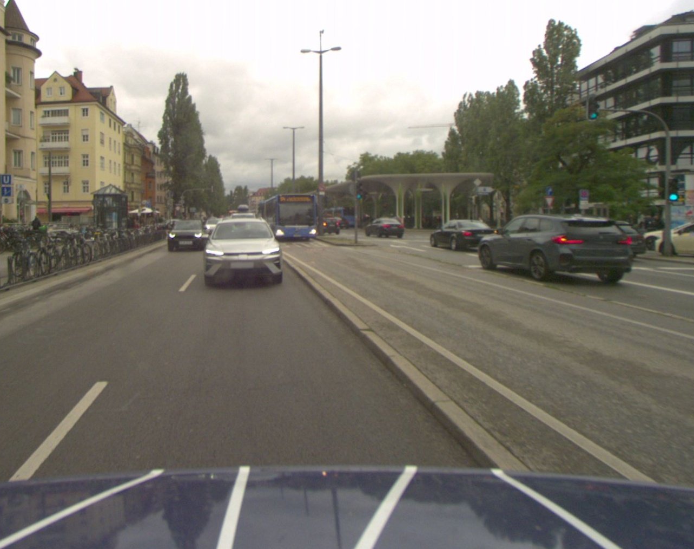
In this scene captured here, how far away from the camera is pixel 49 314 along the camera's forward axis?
8074 mm

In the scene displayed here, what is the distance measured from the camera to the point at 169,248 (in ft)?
82.0

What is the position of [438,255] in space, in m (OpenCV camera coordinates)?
(3.70, -0.96, 23.00)

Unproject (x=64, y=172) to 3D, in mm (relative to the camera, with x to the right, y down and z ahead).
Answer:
(-39374, -13960, 60982)

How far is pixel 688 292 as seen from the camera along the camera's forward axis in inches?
516

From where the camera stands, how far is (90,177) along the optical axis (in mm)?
61439

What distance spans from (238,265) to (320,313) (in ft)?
10.4

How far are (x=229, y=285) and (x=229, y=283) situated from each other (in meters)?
0.36

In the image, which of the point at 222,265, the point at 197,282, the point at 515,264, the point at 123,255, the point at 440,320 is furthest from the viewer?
the point at 123,255

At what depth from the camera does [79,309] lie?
856 centimetres

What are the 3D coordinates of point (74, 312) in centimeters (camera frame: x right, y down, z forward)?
(-508, 72, 843)

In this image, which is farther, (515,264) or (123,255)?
(123,255)

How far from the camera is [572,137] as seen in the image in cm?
3617

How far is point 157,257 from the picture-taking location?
65.3 feet

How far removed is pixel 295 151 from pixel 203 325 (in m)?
65.7

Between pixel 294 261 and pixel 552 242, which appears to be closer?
pixel 552 242

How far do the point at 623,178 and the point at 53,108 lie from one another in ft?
214

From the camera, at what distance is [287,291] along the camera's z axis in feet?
36.0

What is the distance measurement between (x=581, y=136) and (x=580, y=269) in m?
28.4

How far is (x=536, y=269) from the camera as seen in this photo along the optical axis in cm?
1310

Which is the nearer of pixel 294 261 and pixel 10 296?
pixel 10 296

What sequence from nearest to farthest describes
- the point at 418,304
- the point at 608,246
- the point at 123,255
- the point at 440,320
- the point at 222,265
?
the point at 440,320 → the point at 418,304 → the point at 222,265 → the point at 608,246 → the point at 123,255

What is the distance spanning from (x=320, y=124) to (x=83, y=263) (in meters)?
26.5
